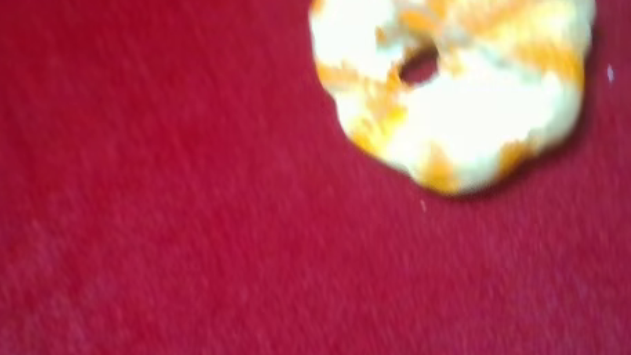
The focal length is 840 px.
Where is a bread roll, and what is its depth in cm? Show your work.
Position in the image: (453, 49)
Opposite edges: (311, 44), (585, 65)
Apparent span = sqrt((585 - 311)**2 + (65 - 44)**2) = 275 px
Real span ~ 10.4 cm
Distance from the camera = focal length * real span / apparent span = 840 * 10.4 / 275 = 31.8 cm
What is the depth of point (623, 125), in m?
0.341
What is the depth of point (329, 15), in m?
0.330
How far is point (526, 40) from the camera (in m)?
0.305
